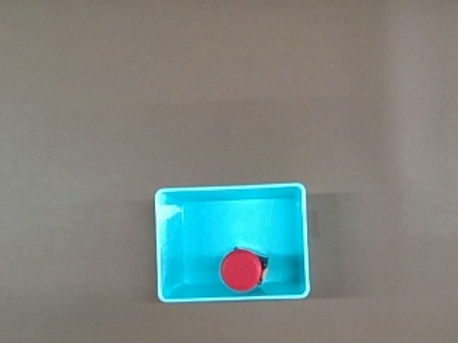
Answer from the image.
Q1. Teleop here, how wide is the red button at <242, 265> so I can set the jaws?
A1. approximately 38mm

